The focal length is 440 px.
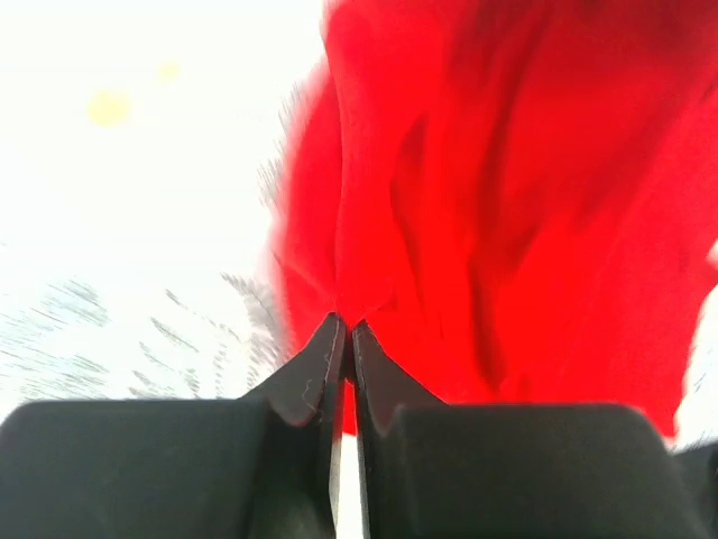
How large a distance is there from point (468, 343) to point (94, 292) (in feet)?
0.809

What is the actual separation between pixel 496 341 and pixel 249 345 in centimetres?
16.7

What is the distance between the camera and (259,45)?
0.279m

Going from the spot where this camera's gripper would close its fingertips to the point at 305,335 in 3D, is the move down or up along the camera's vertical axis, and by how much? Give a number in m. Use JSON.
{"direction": "down", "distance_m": 0.024}

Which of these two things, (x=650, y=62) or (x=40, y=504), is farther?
(x=650, y=62)

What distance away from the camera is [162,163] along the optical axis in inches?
10.98

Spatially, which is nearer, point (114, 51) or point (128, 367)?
point (114, 51)

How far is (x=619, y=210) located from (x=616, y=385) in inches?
5.13

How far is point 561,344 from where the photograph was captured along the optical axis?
0.305 meters

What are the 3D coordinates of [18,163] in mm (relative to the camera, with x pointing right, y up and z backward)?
(-204, 68, -267)

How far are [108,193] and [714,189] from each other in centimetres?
40.9

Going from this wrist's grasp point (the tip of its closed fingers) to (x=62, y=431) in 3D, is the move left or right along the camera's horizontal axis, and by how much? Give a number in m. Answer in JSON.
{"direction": "left", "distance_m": 0.020}

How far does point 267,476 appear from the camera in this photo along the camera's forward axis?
0.046 m

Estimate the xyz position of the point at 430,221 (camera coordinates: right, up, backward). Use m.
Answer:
(0.049, 0.032, -0.271)

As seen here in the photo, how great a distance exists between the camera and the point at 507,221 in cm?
28.5

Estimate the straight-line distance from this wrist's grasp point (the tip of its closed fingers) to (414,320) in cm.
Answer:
13.4

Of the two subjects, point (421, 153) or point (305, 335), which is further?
point (305, 335)

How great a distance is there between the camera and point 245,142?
0.285m

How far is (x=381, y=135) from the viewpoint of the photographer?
0.246 metres

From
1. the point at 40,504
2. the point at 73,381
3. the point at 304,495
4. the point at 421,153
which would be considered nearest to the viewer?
the point at 40,504

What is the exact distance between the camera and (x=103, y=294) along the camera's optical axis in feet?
0.930

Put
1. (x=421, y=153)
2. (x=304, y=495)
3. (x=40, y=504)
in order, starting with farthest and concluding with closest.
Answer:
(x=421, y=153) → (x=304, y=495) → (x=40, y=504)

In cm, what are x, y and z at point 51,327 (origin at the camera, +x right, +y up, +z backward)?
(-19.3, -3.5, -28.1)

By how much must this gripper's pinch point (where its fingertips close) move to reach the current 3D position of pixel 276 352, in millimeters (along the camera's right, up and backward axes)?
(-50, -36, -155)

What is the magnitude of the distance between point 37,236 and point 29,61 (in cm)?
10.5

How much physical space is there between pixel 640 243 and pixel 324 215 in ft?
0.731

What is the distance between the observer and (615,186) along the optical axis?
0.968 feet
